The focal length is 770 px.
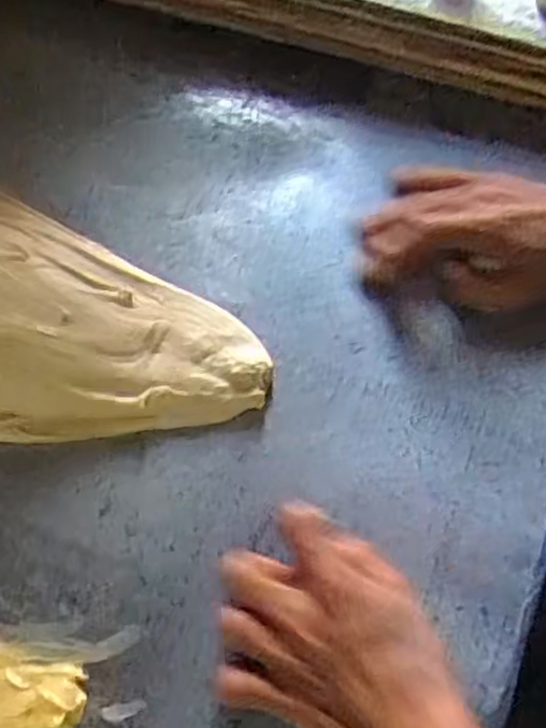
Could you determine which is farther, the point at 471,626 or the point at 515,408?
the point at 515,408

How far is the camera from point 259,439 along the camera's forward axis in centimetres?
45.7

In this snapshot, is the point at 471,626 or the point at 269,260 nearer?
the point at 471,626

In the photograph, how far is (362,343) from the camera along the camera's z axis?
1.578 feet

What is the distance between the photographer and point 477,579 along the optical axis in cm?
42.6

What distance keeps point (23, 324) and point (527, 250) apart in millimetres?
300

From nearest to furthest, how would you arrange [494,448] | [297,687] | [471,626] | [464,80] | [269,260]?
[297,687] → [471,626] → [494,448] → [269,260] → [464,80]

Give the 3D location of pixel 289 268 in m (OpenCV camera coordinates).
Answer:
(0.011, -0.061, 0.501)

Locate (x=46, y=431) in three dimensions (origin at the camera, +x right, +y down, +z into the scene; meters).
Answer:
(-0.131, 0.039, 0.444)

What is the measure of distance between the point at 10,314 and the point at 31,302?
0.55 inches

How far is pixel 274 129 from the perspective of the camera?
543mm

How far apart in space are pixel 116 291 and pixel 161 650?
0.209 meters

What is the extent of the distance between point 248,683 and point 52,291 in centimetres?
24.4

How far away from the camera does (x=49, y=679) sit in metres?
0.394

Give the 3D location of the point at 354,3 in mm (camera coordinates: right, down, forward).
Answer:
(54, -242, 530)

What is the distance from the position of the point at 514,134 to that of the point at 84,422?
354 mm

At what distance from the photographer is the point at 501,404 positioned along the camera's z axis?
466mm

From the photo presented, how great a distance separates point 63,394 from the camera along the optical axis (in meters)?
0.439

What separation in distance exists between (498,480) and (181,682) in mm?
212

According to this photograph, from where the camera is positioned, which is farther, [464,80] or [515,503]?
[464,80]

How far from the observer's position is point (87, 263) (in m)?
0.479

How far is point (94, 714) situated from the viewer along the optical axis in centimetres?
39.1

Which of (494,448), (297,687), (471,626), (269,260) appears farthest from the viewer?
(269,260)
